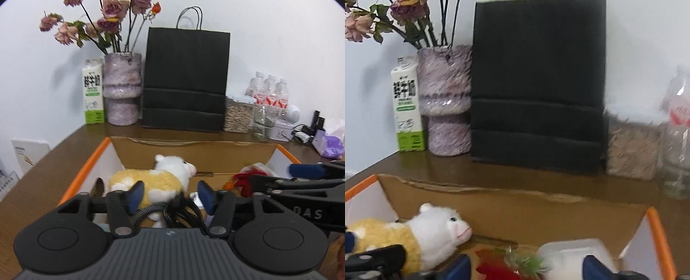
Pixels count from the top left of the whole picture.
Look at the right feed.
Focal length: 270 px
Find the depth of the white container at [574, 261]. 0.20 meters
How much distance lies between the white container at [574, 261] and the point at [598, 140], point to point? 0.29 meters
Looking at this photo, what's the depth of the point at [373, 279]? 0.07 meters
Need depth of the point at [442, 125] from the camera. 0.57 meters
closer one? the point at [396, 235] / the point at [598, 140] The point at [396, 235]
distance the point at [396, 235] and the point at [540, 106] 0.34 meters
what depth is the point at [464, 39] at 0.61 meters
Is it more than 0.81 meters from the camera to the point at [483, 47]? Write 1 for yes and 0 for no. 0
